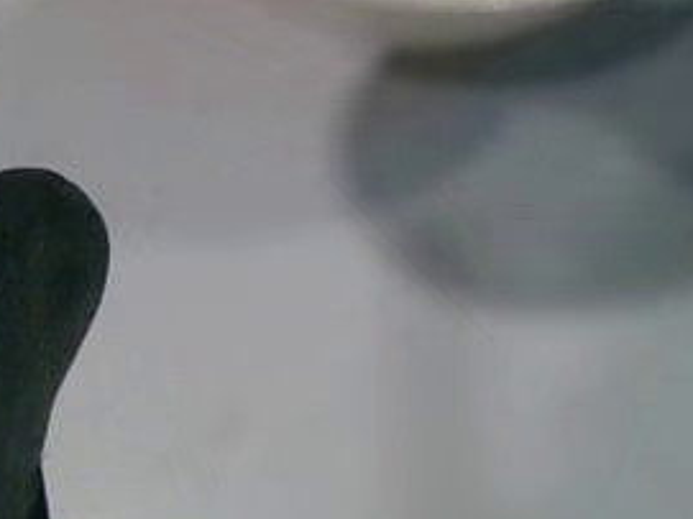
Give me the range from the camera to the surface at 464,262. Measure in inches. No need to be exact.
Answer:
10 inches
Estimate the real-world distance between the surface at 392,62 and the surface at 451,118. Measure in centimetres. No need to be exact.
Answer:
3 centimetres
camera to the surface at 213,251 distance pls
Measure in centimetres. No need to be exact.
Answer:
27 centimetres
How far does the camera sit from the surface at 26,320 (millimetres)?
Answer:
80 millimetres
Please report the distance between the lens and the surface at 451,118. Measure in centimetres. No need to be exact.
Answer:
30 centimetres
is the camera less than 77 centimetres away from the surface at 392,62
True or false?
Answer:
true
